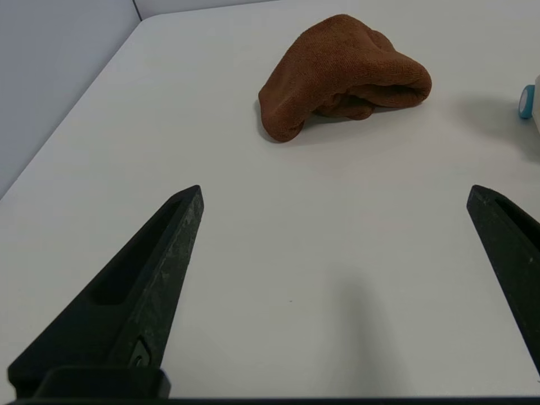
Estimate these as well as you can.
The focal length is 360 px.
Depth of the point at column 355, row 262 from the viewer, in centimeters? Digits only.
20.3
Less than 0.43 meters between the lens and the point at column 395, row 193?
yes
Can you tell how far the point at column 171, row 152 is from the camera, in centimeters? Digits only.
31.3
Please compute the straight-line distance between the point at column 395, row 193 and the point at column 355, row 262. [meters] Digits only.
0.062
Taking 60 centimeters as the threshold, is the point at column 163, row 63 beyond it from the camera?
no
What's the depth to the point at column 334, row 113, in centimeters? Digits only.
29.8
